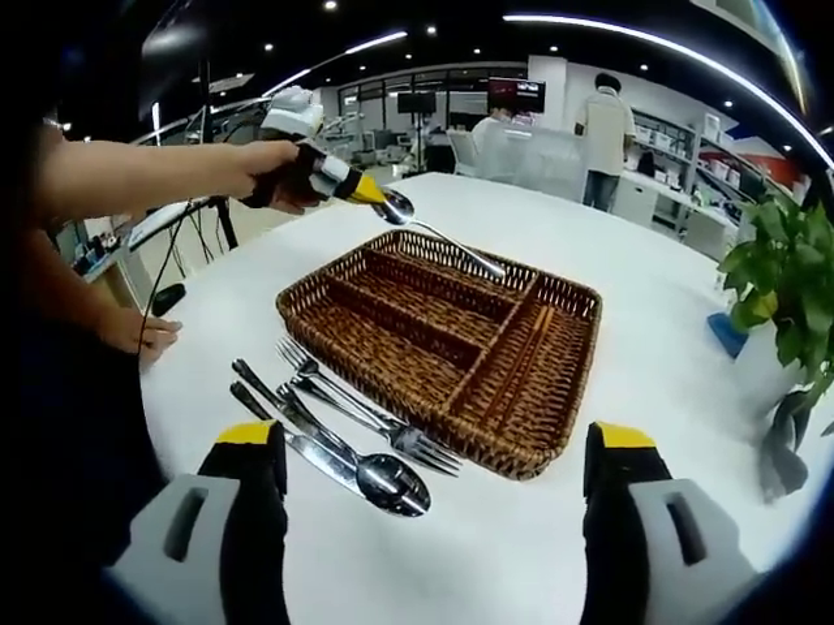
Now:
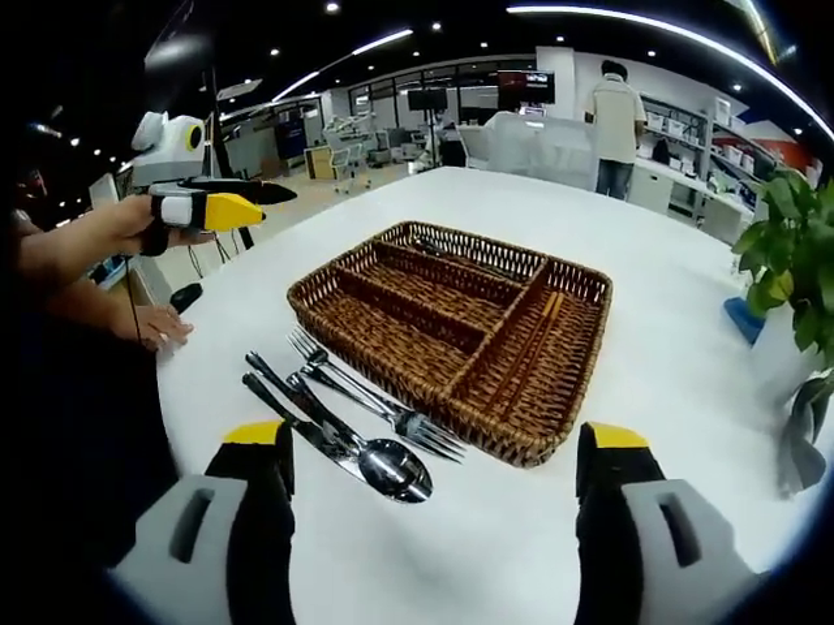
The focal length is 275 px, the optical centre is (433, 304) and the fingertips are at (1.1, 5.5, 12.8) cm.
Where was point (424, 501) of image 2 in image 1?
[421, 515]
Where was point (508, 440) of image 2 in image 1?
[507, 455]
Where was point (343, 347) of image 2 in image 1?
[334, 358]
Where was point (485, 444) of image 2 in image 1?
[481, 459]
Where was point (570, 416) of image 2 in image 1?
[564, 430]
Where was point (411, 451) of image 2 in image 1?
[407, 465]
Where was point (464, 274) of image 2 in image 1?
[456, 286]
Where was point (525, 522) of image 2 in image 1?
[522, 531]
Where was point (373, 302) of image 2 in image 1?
[363, 312]
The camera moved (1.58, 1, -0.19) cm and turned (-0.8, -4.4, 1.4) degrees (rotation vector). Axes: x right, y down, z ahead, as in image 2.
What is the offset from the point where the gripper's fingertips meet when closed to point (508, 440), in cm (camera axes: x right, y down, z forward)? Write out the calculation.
Same point in image 1: (507, 455)
Lens distortion: too large to triangulate
Depth ≈ 17.3 cm
Right of the camera ≈ 5.4 cm
Down from the camera ≈ 9.7 cm
Offset = (right, down, depth) − fingertips = (5.4, 9.7, 17.3) − (1.1, 5.5, 12.8) = (4.3, 4.2, 4.5) cm
Is that point where the fingertips would close? no
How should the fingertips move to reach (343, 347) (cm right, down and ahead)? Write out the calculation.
Same point in image 1: (334, 358)
Lens distortion: small
With the camera's turn undone = (334, 358) rotated by (0.8, 4.4, -1.4) degrees = (359, 355)
Shift in x = 359 − 343 = 16 px
Pixels from centre = 359 − 433 = -74 px
Depth = (focal length × move right − pixels from centre × move ahead) ÷ shift = (275 × 1.58 − (-74) × (-0.19)) ÷ 16 = (434.5 − 14.06) ÷ 16 = 420.44 ÷ 16 = 26.3 cm
Right of the camera ≈ -9.0 cm
Down from the camera ≈ 4.3 cm
Offset = (right, down, depth) − fingertips = (-9.0, 4.3, 26.3) − (1.1, 5.5, 12.8) = (-10.1, -1.2, 13.5) cm
Is that point where the fingertips would close? no
